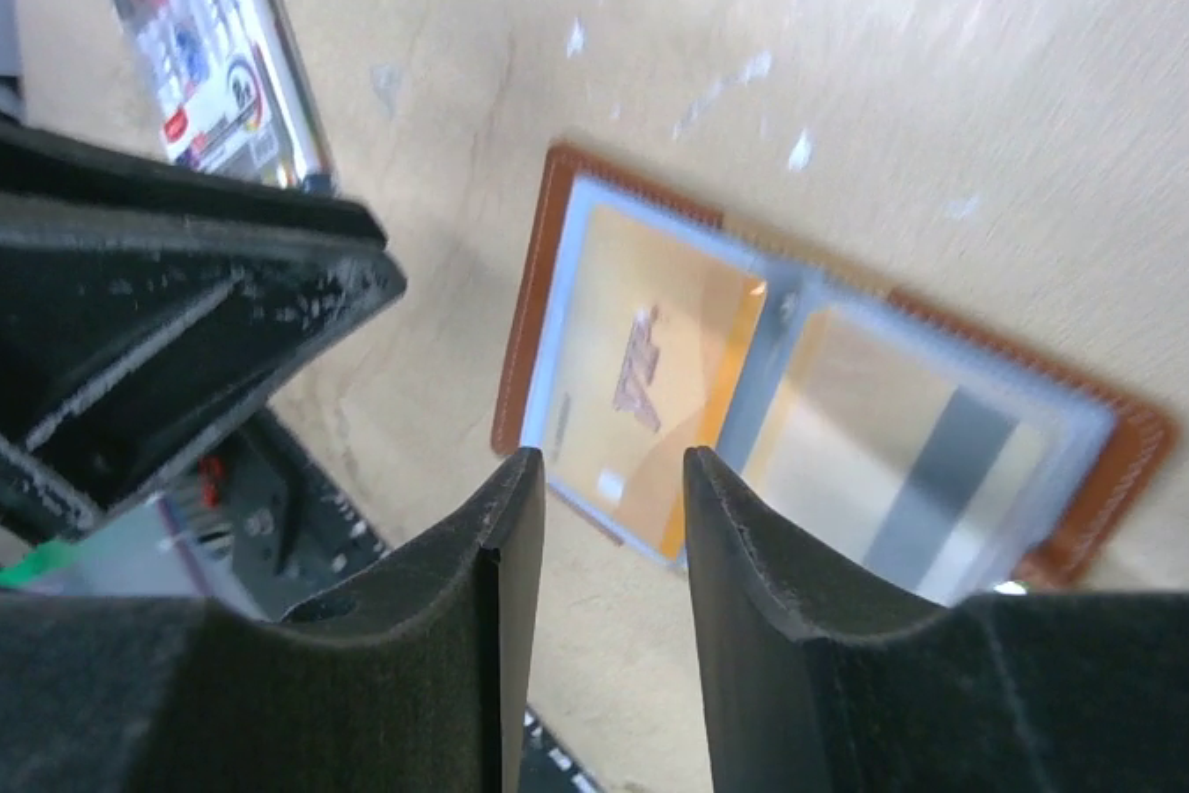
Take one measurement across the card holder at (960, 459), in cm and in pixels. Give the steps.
Physical size ≈ 15.9 cm
Edge pixels: (517, 307), (1093, 554)
Apparent size = √((1093 − 517)² + (554 − 307)²) = 627 px
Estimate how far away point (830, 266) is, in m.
0.173
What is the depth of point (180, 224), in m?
0.151
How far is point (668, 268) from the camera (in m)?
0.188
